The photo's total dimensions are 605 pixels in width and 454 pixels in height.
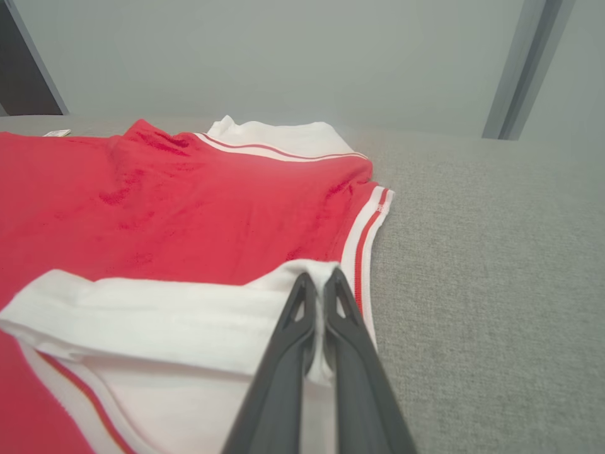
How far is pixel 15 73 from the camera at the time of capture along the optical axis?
98.5cm

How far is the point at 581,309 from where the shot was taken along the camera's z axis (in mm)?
152

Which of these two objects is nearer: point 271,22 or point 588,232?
point 588,232

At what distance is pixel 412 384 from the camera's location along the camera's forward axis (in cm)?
13.1

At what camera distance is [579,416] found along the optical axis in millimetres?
118

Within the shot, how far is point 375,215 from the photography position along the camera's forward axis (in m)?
0.202

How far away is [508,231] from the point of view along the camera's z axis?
0.196 meters

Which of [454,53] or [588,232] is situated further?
[454,53]

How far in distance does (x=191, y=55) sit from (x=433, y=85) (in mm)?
453

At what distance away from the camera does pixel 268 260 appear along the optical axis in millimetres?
170

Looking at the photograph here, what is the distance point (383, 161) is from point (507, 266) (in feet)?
0.437

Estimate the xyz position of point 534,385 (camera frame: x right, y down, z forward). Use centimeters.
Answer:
(10.0, 6.8, 12.8)

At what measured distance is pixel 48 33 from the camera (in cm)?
60.9

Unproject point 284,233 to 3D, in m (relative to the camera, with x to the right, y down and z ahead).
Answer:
(-0.010, 0.004, 0.183)

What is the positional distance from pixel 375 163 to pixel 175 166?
0.164 meters

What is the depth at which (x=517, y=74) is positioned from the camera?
0.492m

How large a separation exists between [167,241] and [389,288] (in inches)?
5.26

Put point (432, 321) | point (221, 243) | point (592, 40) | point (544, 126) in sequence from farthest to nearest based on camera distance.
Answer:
point (544, 126) → point (592, 40) → point (221, 243) → point (432, 321)

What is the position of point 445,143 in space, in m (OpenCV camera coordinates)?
(0.139, -0.081, 0.296)

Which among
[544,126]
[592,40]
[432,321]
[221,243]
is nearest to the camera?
[432,321]

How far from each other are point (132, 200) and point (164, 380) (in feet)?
0.466

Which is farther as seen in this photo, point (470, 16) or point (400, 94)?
point (400, 94)

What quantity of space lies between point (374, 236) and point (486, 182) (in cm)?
12.1
